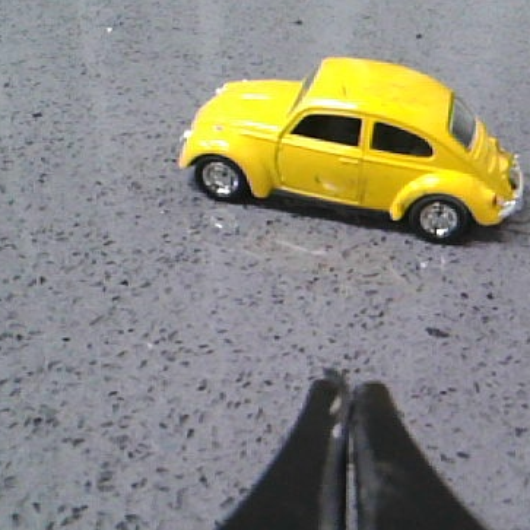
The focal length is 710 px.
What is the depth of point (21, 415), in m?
0.160
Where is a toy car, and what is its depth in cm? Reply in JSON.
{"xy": [373, 135], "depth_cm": 21.2}
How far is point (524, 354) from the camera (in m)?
0.191
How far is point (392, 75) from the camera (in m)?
0.226
